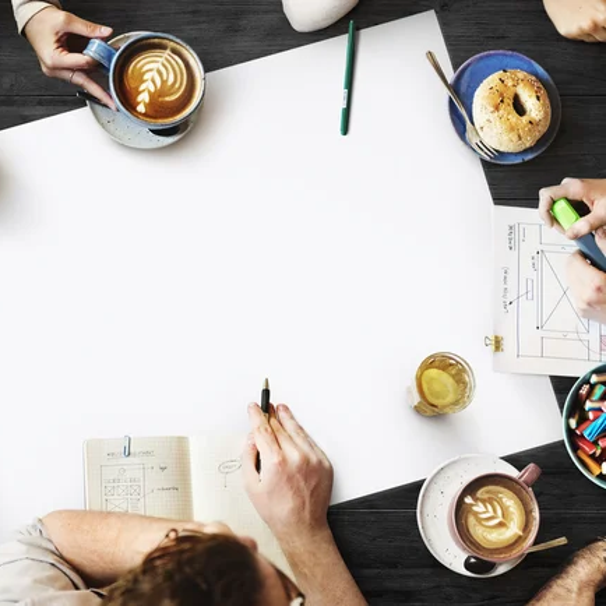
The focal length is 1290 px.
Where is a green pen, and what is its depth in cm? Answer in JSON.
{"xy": [348, 78], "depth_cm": 160.6}
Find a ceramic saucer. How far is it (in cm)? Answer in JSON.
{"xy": [443, 501], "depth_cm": 155.8}
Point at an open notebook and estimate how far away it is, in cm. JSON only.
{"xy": [178, 483], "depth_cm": 152.8}
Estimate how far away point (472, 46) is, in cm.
164.1
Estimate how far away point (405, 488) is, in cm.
157.0
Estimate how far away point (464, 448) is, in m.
1.578
